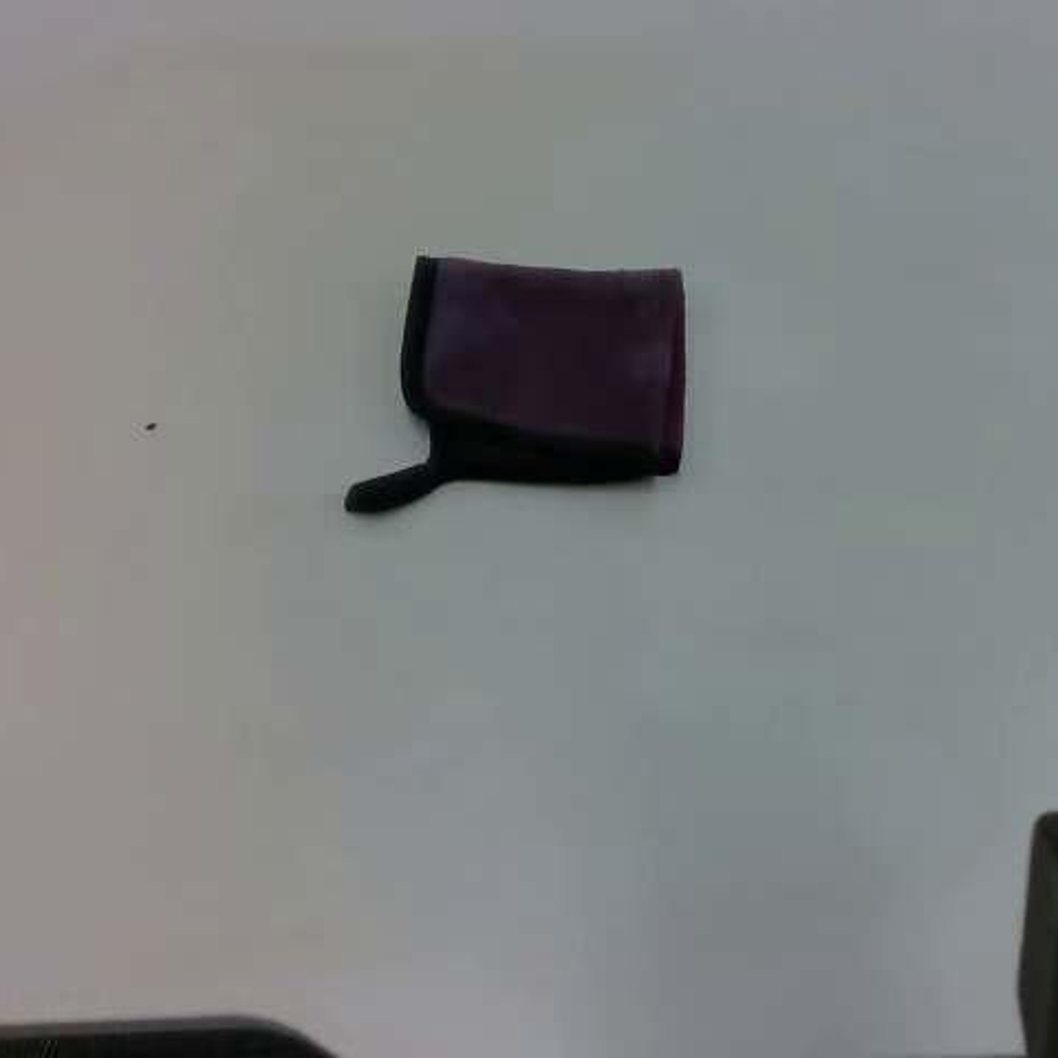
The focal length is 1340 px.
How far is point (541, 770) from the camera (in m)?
0.494
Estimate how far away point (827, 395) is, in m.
0.595
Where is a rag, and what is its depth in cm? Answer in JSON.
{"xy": [545, 369], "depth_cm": 57.5}
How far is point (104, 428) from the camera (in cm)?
56.1
